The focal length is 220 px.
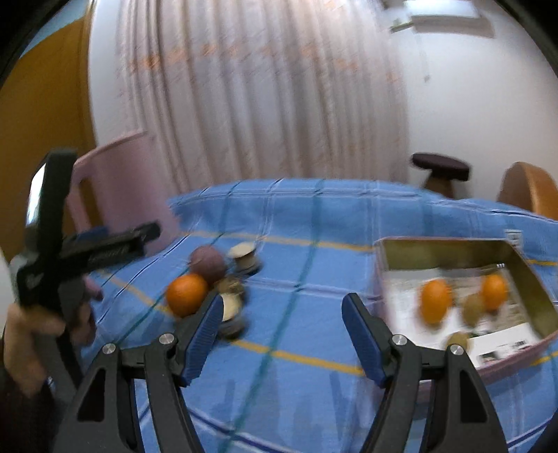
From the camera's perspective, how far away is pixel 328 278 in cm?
23.1

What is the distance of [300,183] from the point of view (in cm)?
33.2

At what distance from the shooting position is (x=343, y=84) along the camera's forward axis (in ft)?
3.92

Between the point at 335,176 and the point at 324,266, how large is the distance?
1291mm

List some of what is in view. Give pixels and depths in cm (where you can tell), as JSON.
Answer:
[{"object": "blue checked cloth", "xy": [307, 223], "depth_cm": 29.8}, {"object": "round purple fruit", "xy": [207, 264], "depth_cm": 21.8}, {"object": "metal tin", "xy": [523, 268]}]

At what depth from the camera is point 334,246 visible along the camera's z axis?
273 millimetres

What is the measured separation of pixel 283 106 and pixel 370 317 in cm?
125.1

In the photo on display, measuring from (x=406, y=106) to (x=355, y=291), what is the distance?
244.3cm

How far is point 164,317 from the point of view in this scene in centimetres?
20.2

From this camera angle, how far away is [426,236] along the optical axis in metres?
0.23

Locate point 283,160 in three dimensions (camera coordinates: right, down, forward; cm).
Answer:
(1.0, -44.8, 115.6)

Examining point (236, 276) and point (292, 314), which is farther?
point (236, 276)

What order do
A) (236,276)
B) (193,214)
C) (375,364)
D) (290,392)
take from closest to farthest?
(375,364)
(290,392)
(236,276)
(193,214)

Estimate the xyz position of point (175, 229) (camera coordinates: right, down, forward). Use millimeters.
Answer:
(-203, -20, 377)

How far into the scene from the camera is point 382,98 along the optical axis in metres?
1.46

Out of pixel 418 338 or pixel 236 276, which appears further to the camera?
pixel 236 276

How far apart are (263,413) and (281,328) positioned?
81mm

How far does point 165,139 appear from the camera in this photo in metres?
0.75
